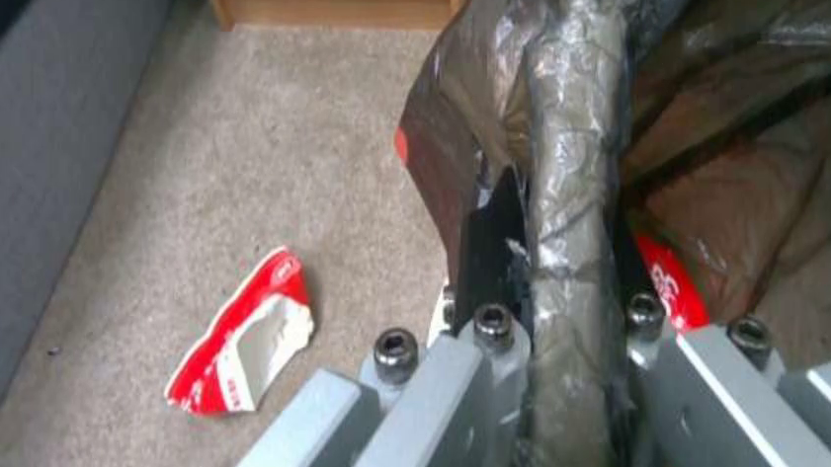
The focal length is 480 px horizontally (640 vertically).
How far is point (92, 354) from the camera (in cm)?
54.2
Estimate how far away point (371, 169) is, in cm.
65.0
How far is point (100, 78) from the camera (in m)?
0.64
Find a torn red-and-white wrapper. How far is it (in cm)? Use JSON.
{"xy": [263, 324], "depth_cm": 48.6}
